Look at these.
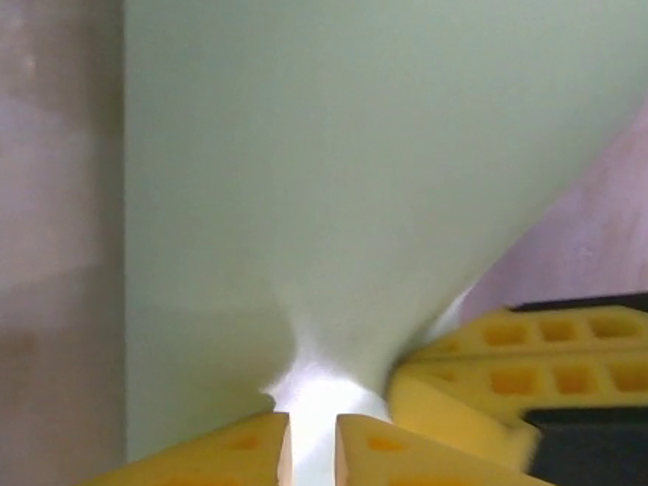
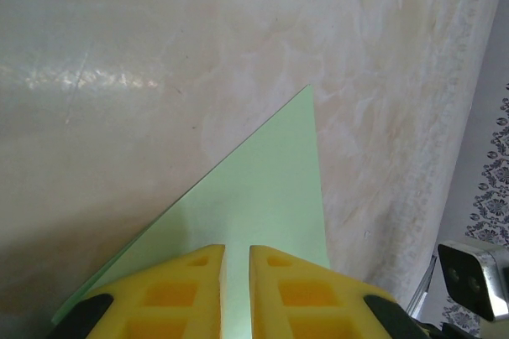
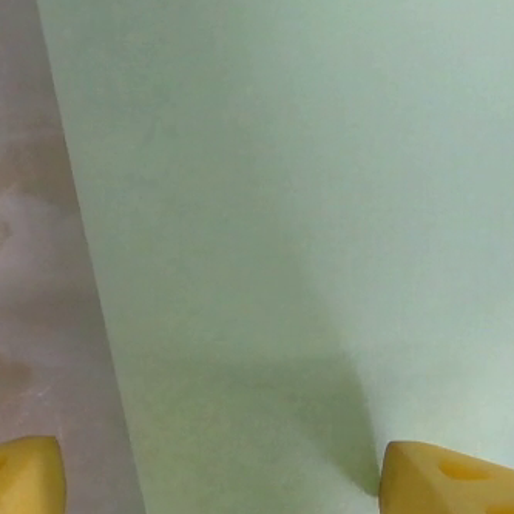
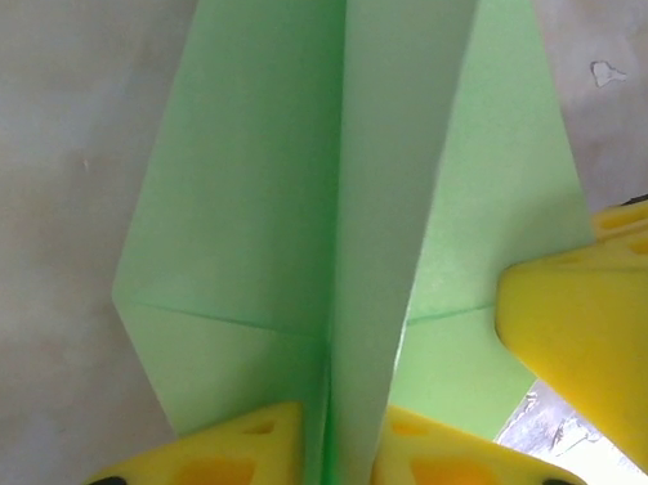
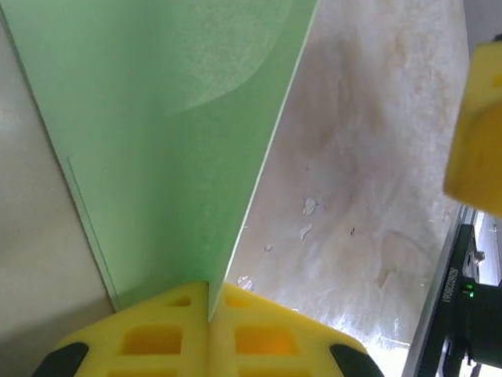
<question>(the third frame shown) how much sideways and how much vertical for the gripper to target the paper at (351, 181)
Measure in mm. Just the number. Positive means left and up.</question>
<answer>[-25, 31]</answer>
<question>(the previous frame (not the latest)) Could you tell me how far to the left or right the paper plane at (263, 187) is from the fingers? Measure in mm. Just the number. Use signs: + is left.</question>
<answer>13</answer>
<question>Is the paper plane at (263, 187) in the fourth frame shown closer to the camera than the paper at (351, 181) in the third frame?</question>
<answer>Yep</answer>
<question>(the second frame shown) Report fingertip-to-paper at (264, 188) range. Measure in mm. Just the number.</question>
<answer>26</answer>
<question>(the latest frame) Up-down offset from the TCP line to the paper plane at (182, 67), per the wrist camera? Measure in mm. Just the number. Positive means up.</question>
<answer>49</answer>
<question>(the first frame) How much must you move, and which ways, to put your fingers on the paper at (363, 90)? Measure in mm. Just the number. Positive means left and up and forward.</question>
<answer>[-9, 49, 34]</answer>
